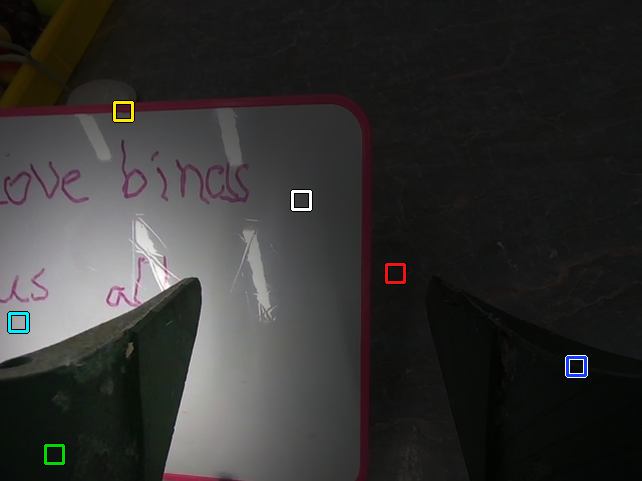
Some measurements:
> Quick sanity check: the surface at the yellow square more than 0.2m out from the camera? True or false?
true
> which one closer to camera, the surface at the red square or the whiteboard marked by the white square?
the whiteboard marked by the white square
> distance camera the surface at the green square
0.068m
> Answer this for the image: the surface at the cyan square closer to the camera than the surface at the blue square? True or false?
false
